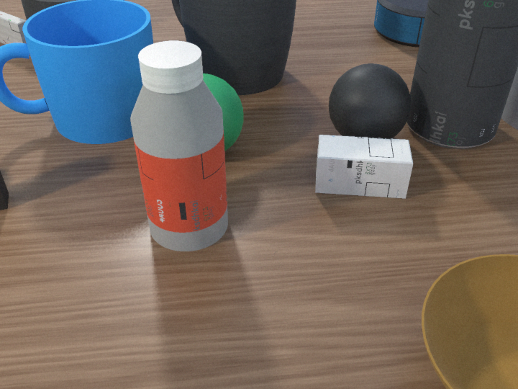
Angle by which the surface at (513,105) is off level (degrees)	88
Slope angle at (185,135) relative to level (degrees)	64
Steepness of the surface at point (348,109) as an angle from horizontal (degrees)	75
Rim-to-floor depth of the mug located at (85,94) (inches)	2.7
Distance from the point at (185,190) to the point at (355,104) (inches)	5.5
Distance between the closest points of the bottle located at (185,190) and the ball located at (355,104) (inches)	3.9
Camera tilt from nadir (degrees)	50
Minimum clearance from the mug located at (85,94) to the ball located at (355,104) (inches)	5.1
